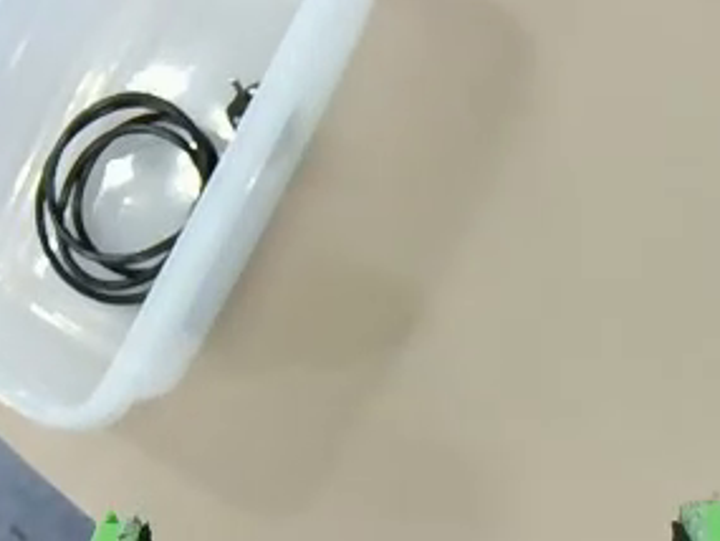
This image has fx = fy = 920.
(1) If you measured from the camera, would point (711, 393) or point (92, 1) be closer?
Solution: point (711, 393)
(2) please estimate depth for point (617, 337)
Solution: ~49.8 centimetres
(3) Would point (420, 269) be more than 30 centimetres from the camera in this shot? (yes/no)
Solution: yes
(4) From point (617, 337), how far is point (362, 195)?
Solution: ~17.1 centimetres
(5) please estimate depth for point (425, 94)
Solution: ~54.6 centimetres
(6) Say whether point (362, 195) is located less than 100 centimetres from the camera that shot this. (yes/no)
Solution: yes
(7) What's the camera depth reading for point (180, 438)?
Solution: ~55.4 centimetres
